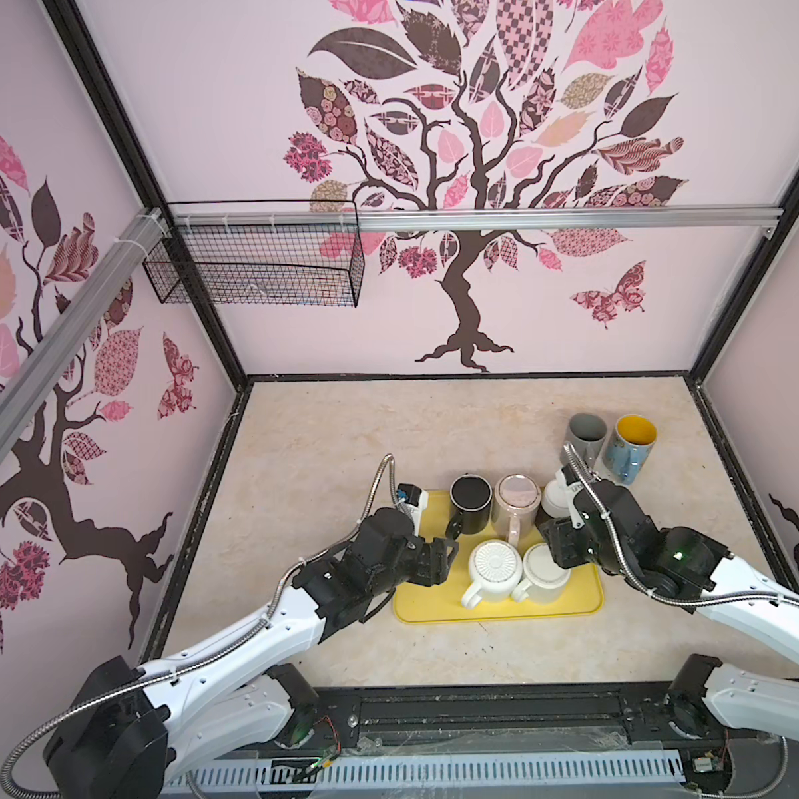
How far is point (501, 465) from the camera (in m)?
1.071
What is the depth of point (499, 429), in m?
1.133
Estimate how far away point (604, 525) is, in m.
0.567
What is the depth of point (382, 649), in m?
0.827
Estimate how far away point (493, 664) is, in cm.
80.9
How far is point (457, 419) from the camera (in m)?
1.151
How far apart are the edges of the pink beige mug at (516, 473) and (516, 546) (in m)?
0.132
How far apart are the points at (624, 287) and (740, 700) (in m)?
0.833
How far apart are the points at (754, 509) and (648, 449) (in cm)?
31.0
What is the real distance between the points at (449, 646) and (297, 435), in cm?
58.2
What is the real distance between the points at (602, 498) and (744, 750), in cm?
51.8
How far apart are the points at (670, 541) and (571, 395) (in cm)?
67.9
